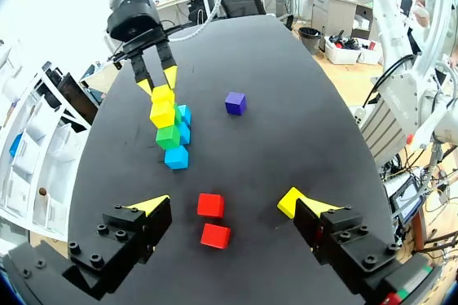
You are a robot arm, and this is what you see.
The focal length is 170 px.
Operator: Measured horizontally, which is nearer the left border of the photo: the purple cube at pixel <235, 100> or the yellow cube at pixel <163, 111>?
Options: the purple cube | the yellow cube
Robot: the yellow cube
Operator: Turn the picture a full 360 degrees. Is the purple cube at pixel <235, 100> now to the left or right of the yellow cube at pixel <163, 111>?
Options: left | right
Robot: right
